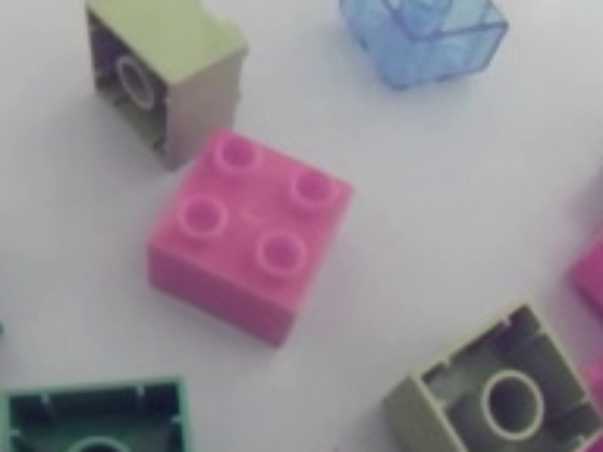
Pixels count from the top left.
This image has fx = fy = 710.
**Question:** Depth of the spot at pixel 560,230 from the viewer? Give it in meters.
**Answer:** About 0.174 m from the camera.

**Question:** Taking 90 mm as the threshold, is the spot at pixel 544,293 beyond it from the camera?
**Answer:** yes

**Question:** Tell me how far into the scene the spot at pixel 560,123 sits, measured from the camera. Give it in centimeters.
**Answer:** Approximately 19.2 cm.

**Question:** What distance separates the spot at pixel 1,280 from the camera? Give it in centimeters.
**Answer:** I'd say 14.0 cm.

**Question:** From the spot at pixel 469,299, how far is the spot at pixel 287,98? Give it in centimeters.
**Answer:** Estimated: 6.6 cm.

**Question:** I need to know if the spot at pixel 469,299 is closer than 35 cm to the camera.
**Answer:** yes

